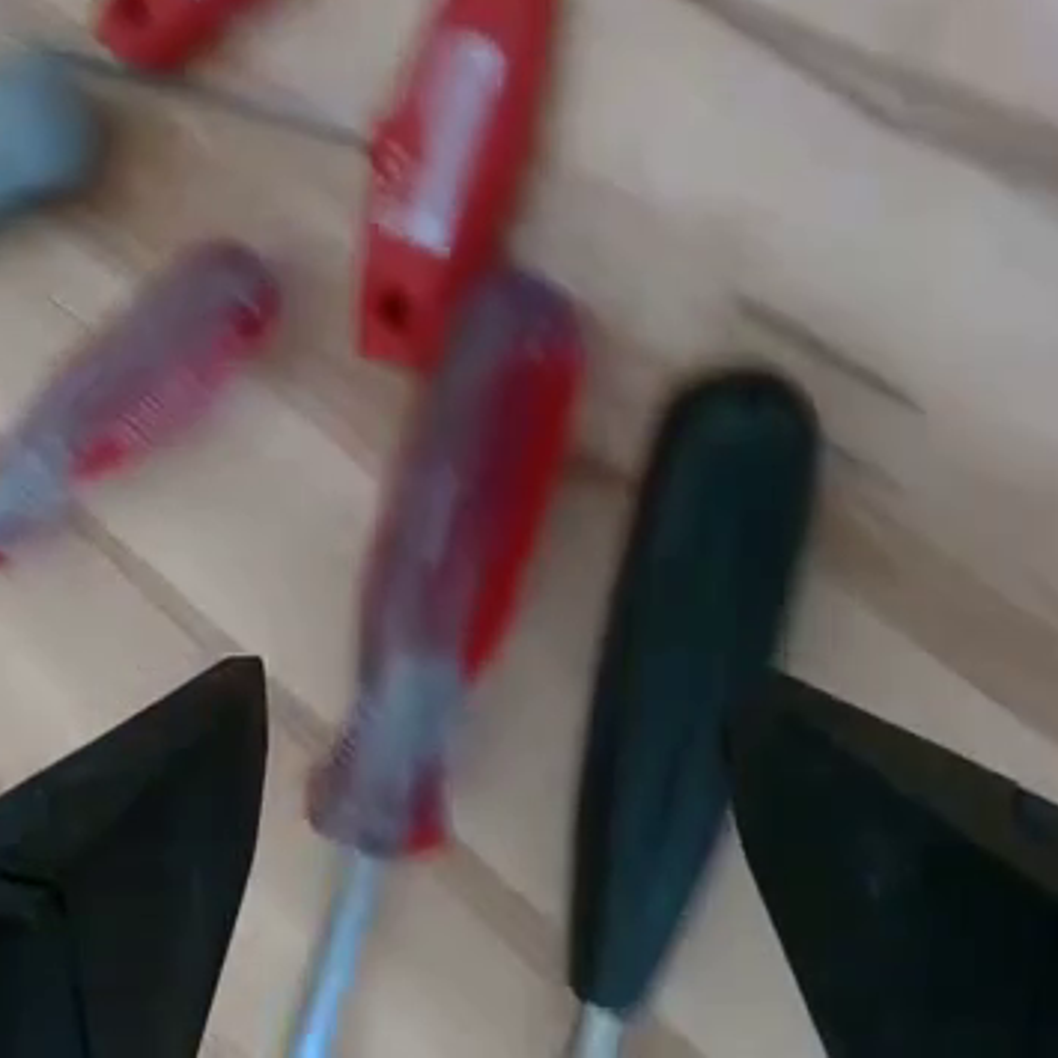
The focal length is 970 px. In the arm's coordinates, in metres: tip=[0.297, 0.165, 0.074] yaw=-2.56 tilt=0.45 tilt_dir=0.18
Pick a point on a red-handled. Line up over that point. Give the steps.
Red-handled: at (451, 144)
Going straight down, the gripper lands at: (608, 581)
Error right in the picture ≈ -0.032 m
Error up in the picture ≈ 0.072 m
Picture right, in the arm's axes = (cos(yaw), sin(yaw)) = (cos(-2.56), sin(-2.56)) = (-0.836, -0.549)
Picture up, in the arm's axes = (-sin(yaw), cos(yaw)) = (0.549, -0.836)
Move = error right × picture right + error up × picture up = -0.032 × (-0.836, -0.549) + 0.072 × (0.549, -0.836) = (0.066, -0.043) m
Target = tip + move = (0.297, 0.165) + (0.066, -0.043) = (0.363, 0.122) m
Distance to move = √(0.066² + (-0.043)²) = 0.079 m
Already lined up (within 0.02 m)? 0.079 ≥ 0.02, so no
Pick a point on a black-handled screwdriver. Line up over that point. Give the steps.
Black-handled screwdriver: at (722, 511)
Going straight down, the gripper lands at: (608, 581)
Error right in the picture ≈ 0.017 m
Error up in the picture ≈ 0.014 m
Picture right, in the arm's axes = (cos(yaw), sin(yaw)) = (cos(-2.56), sin(-2.56)) = (-0.836, -0.549)
Picture up, in the arm's axes = (-sin(yaw), cos(yaw)) = (0.549, -0.836)
Move = error right × picture right + error up × picture up = 0.017 × (-0.836, -0.549) + 0.014 × (0.549, -0.836) = (-0.007, -0.021) m
Target = tip + move = (0.297, 0.165) + (-0.007, -0.021) = (0.290, 0.144) m
Distance to move = √((-0.007)² + (-0.021)²) = 0.022 m
Already lined up (within 0.02 m)? 0.022 ≥ 0.02, so no
